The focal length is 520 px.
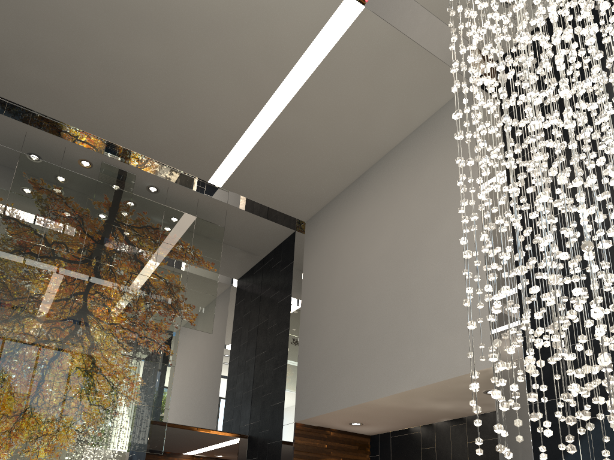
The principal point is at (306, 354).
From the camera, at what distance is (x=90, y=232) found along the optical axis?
6530 mm

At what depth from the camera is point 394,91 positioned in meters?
5.58

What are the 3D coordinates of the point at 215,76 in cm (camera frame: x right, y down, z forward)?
(-97, -295, 551)

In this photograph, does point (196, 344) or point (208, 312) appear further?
point (196, 344)

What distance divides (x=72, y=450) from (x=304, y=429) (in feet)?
9.36

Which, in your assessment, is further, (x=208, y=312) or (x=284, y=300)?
(x=284, y=300)

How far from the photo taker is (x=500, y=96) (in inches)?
102

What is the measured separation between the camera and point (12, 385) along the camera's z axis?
5.62m

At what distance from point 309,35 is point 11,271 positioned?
4.11 metres

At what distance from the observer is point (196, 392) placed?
25.4 feet

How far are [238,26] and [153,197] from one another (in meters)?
3.20

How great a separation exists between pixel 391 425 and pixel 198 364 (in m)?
3.06

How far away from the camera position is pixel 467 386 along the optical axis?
4960 mm

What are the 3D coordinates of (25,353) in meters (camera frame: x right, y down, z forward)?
(-3.14, 0.00, 5.77)

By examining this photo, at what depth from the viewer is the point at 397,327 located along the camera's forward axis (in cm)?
554

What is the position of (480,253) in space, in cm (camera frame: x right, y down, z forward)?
(160, -93, 477)

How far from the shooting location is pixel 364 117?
5.93 m

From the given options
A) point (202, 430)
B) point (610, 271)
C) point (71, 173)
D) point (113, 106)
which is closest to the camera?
point (610, 271)

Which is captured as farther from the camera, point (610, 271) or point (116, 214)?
point (116, 214)

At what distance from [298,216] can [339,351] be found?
2.58 m

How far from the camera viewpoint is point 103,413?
19.9 feet

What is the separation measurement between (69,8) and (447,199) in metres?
4.06

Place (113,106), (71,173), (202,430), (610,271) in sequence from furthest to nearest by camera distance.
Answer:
(202,430)
(71,173)
(113,106)
(610,271)
